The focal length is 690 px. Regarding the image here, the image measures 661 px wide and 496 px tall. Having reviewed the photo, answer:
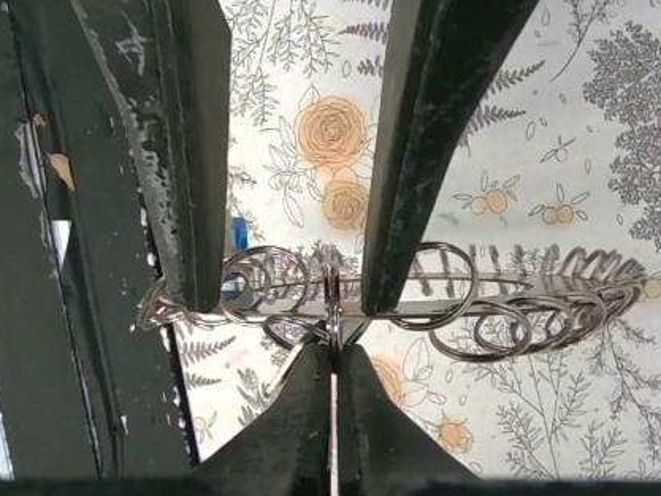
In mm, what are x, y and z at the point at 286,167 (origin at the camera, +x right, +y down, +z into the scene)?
(-25, -46, 393)

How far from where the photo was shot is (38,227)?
41.7 cm

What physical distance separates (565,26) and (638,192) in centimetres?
9.6

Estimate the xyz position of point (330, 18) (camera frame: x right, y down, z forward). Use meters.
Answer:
(0.000, -0.127, 0.384)

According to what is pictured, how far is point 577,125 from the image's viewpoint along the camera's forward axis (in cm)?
36.5

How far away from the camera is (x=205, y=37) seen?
11.0 centimetres

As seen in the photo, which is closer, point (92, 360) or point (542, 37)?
point (542, 37)

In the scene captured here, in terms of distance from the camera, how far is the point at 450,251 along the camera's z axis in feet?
1.203

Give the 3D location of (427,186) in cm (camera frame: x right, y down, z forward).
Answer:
(1.5, -1.0, 10.7)

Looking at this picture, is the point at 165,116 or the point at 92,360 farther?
the point at 92,360

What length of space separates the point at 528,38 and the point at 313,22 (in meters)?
0.118

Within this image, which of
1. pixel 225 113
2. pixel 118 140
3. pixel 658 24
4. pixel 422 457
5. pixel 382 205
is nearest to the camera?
pixel 422 457

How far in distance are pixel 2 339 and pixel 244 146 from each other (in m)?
0.196

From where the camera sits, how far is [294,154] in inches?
15.41

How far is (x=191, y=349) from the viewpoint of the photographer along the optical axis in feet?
1.337

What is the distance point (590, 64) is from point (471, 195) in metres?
0.092

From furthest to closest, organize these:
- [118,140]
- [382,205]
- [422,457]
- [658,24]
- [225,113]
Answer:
1. [118,140]
2. [658,24]
3. [225,113]
4. [382,205]
5. [422,457]

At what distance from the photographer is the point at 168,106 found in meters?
0.101

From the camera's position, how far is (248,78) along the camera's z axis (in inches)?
15.51

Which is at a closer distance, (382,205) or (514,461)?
(382,205)

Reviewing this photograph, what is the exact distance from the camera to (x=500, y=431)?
14.93 inches

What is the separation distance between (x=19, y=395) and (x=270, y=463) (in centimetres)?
39.7
